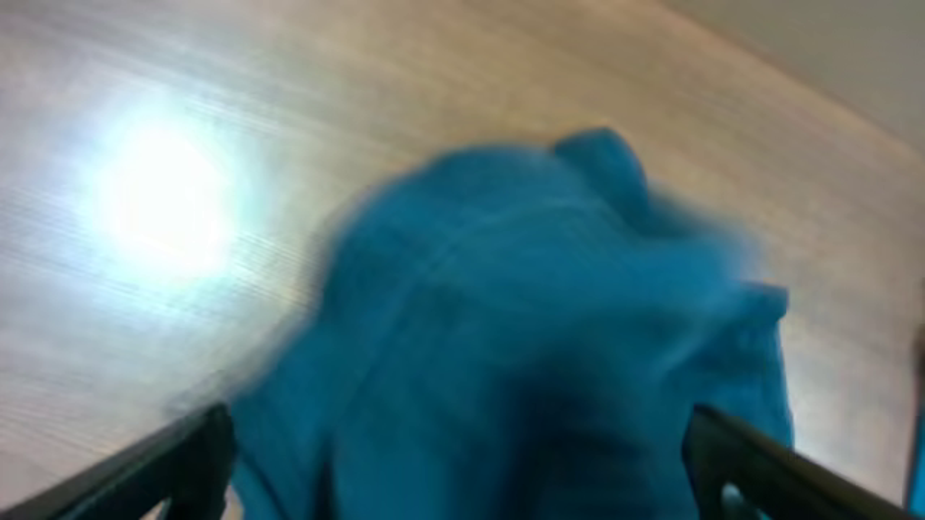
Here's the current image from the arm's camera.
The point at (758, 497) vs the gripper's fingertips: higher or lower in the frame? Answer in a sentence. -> The point at (758, 497) is lower in the frame.
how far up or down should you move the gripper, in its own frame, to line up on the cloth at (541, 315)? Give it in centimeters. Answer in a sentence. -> For the arm to point straight at the cloth at (541, 315), its up/down shift in gripper coordinates is 12.7 cm down.
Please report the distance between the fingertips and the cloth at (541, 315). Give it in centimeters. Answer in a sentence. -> The gap between the jaw tips and the cloth at (541, 315) is about 27.8 cm.
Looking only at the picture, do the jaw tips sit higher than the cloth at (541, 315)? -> No.
